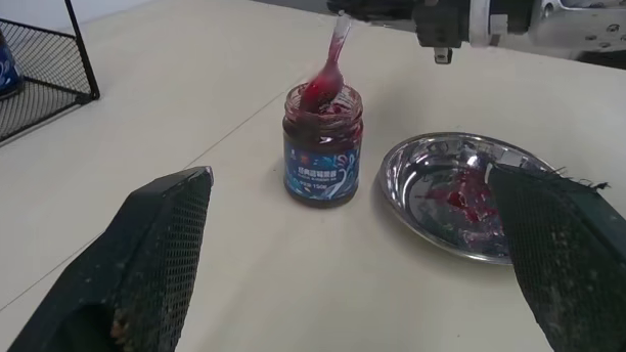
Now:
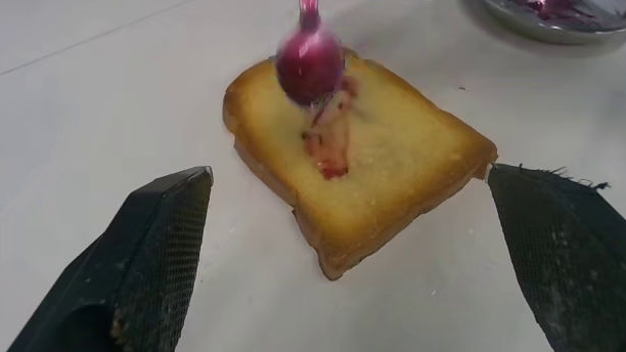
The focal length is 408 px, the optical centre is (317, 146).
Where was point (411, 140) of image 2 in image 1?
out of view
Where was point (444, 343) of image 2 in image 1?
out of view
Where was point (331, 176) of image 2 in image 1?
out of view
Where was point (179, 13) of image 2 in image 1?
out of view
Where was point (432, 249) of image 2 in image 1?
out of view
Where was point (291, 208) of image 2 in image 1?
out of view
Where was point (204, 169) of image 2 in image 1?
on the gripper
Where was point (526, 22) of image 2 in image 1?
[467, 255]
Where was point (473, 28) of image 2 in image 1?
[405, 261]
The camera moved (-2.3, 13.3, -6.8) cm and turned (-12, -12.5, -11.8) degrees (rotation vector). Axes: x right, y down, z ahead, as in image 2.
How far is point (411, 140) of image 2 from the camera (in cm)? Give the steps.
Match in image 1: out of view, so can't triangulate
Depth ≈ 21.2 cm
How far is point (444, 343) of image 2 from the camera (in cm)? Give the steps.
Match in image 1: out of view, so can't triangulate
Depth ≈ 16.2 cm
